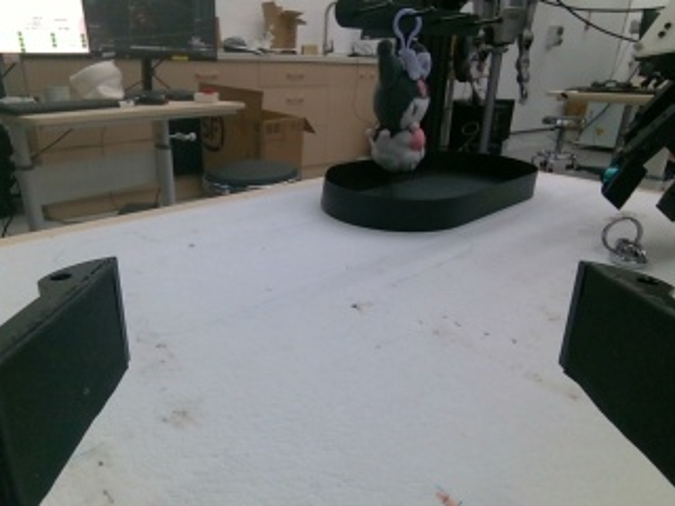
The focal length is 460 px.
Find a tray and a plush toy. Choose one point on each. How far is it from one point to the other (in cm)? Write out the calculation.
Tray: at (416, 207), depth ≈ 39.8 cm
Plush toy: at (401, 100), depth ≈ 48.7 cm
Difference across the image ≈ 12.4 cm
Depth difference = 48.7 − 39.8 = 8.9 cm
Total distance = √(difference across the image² + depth difference²) = √(12.4² + 8.9²) = 15.3 cm
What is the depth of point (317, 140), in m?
3.032
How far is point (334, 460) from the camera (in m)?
0.171
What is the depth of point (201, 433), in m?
0.183
